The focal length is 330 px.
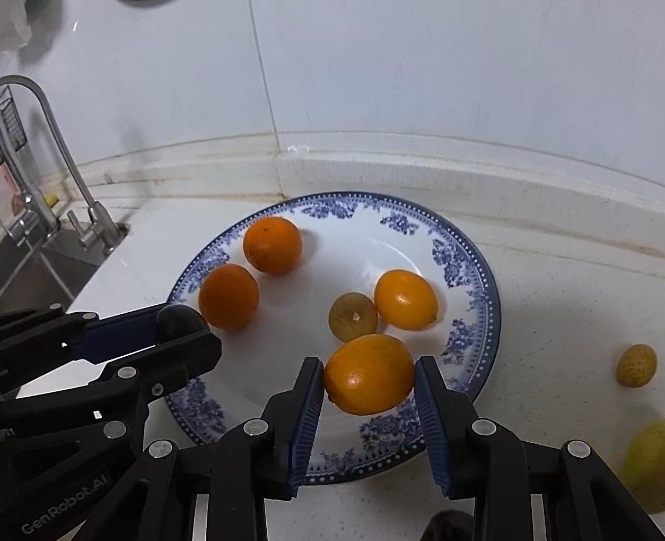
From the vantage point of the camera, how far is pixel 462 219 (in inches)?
9.53

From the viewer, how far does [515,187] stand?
209 millimetres

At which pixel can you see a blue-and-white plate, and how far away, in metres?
(475, 279), 0.183 metres

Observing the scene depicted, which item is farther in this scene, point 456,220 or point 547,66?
point 456,220

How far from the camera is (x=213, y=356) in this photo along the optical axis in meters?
0.131

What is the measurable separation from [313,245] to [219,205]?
0.450ft

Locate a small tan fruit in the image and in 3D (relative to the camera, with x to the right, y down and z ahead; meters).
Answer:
(636,365), at (0.162, 0.051, 0.113)

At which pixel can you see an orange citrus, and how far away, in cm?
[369,373], 10.8 cm

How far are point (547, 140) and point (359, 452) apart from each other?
0.767 feet

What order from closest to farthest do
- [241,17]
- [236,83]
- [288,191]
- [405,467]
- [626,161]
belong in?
[405,467]
[626,161]
[241,17]
[236,83]
[288,191]

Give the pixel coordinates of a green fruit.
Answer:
(664,465)

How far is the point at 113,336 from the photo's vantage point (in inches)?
4.69

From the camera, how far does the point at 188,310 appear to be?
0.130 m

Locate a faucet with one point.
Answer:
[61,146]

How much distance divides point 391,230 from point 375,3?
6.55 inches

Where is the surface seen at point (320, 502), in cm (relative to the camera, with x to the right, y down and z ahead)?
(-0.9, 10.6, 12.3)

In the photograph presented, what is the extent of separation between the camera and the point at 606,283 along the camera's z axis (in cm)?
17.4

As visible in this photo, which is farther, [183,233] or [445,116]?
[183,233]

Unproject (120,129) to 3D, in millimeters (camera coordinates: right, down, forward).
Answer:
(-277, -178, 327)

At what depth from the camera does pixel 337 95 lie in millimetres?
226

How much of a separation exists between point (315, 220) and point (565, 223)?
20.1cm

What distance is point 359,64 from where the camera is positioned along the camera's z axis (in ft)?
0.660
